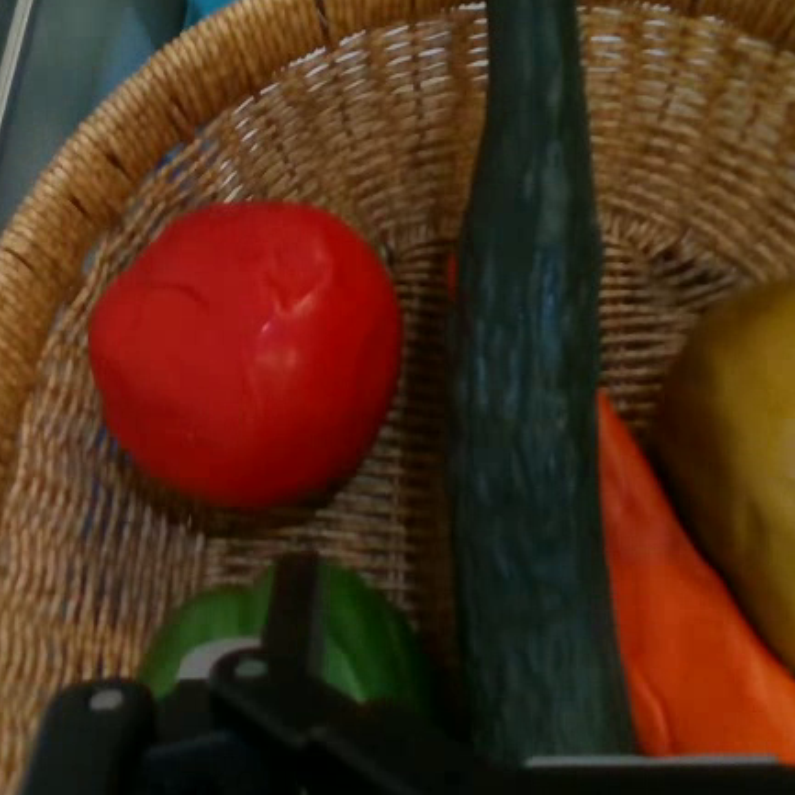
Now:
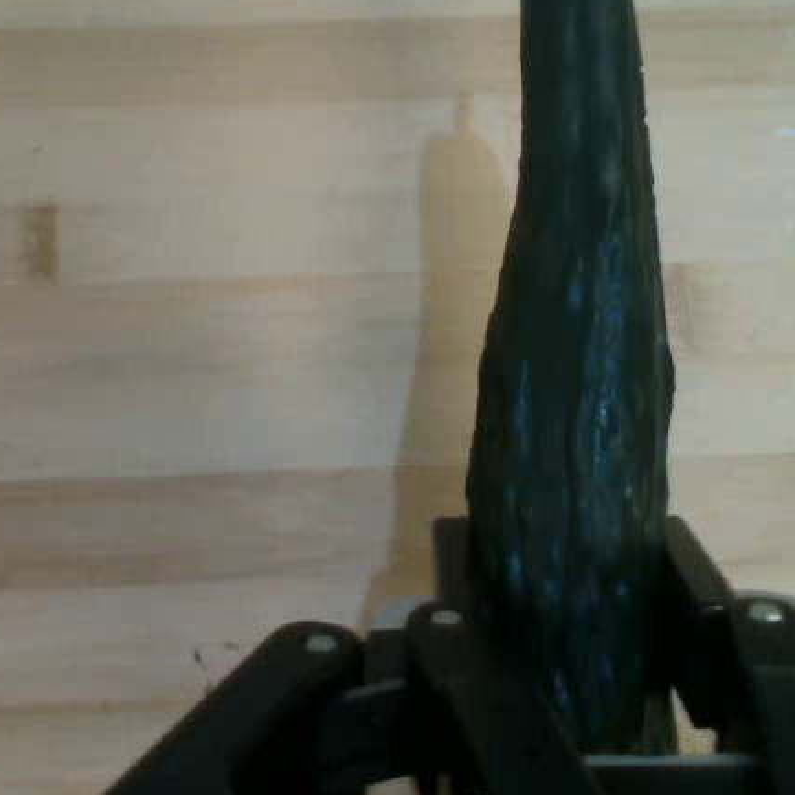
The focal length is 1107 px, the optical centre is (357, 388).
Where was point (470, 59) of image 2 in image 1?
out of view
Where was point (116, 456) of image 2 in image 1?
out of view
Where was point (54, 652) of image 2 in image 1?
out of view
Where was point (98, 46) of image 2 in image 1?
out of view
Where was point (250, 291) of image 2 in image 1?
out of view
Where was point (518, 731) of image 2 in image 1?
on the gripper
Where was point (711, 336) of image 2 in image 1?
out of view
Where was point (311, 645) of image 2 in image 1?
on the gripper
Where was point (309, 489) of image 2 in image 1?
out of view
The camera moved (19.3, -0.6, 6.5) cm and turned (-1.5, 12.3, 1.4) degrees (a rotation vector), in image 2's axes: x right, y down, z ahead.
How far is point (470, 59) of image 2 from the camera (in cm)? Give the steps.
In image 1: out of view, so can't triangulate
Estimated depth ≈ 29.6 cm
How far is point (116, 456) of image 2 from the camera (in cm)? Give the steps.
In image 1: out of view, so can't triangulate
Estimated depth ≈ 25.6 cm
